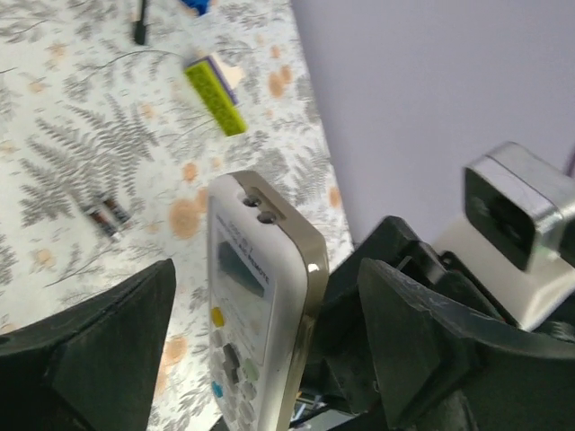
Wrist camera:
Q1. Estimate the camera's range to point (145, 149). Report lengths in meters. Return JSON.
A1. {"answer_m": 0.396}

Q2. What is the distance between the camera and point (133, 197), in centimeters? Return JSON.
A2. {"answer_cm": 38.0}

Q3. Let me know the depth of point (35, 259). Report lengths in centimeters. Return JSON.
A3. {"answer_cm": 30.2}

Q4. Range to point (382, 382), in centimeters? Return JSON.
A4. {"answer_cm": 12.0}

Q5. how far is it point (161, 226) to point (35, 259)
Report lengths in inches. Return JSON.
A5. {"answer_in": 5.0}

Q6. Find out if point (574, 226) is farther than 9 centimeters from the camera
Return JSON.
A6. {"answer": true}

